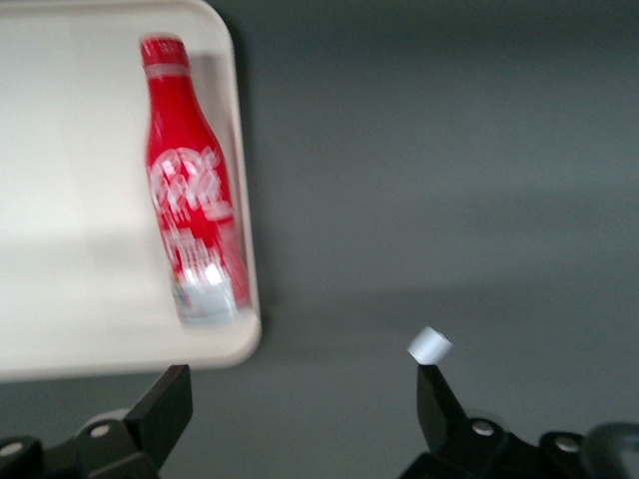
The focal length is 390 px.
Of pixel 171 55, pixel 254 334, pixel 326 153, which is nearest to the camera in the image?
pixel 171 55

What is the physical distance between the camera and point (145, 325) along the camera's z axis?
30.2cm

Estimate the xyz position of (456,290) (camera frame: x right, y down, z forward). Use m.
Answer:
(0.106, 0.041, 0.306)

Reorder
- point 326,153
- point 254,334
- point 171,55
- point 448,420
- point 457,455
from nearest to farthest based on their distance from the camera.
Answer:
point 457,455
point 448,420
point 171,55
point 326,153
point 254,334

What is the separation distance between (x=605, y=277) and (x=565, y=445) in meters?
0.28

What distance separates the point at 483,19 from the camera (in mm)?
271

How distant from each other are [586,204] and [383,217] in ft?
0.52

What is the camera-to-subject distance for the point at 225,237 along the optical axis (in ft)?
0.85

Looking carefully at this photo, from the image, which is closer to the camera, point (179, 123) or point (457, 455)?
point (457, 455)

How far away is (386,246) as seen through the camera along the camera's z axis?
29.8 cm

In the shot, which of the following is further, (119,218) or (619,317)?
(619,317)

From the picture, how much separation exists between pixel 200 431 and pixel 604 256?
0.36 m

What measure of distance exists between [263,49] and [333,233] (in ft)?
0.46

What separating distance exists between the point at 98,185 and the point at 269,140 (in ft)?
0.43

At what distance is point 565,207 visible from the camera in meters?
0.30

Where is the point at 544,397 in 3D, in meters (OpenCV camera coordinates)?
(0.189, 0.135, 0.327)

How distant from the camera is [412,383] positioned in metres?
0.32

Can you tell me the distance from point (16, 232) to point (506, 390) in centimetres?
41.0

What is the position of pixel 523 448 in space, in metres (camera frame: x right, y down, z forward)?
(0.050, 0.053, 0.096)

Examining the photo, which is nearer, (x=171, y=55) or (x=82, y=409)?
(x=171, y=55)

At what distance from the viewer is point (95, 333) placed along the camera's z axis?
0.30 m

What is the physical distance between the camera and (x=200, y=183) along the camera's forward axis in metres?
0.25

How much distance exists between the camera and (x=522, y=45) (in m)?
0.28
